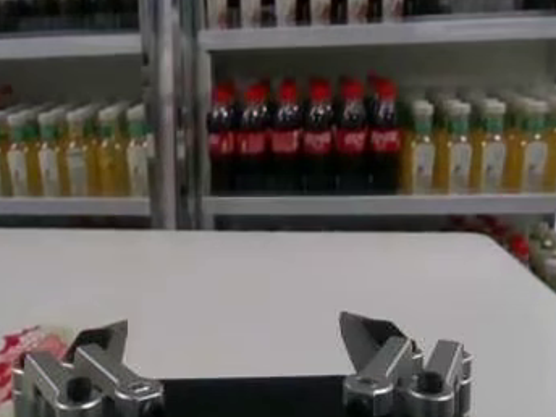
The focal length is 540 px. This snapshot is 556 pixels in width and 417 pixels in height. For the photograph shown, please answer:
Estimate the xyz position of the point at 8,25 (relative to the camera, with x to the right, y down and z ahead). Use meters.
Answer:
(-0.626, -0.426, 1.188)

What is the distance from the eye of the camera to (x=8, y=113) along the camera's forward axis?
1243mm

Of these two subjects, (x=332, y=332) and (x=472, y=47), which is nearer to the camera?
(x=332, y=332)

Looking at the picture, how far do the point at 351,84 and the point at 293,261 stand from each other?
756mm

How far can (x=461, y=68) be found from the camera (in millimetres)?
1459

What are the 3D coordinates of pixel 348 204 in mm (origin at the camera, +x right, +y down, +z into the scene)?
(148, -8, 1186)

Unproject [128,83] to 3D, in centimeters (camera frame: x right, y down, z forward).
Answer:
(-42.3, -35.2, 147.7)

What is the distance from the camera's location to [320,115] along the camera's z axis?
1.171 metres

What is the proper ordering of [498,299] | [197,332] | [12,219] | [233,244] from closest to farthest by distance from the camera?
[197,332], [498,299], [233,244], [12,219]

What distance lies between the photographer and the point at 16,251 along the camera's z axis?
64.9 cm

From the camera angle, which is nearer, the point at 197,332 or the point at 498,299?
the point at 197,332

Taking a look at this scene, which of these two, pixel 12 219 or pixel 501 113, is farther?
pixel 12 219

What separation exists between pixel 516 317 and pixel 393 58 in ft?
3.505

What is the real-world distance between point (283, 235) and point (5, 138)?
2.832 feet

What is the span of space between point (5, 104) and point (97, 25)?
1.288ft

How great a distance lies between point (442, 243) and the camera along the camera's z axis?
0.685 metres

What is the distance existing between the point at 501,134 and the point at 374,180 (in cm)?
27.4

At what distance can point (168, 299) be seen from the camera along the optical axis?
20.56 inches

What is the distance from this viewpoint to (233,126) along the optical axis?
3.894 feet

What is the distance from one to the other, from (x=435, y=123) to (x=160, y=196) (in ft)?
2.025

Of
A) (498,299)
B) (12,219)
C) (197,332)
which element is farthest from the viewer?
(12,219)

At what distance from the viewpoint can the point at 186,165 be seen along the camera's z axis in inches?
46.28

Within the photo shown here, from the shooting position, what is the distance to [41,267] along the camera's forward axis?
60.2 cm
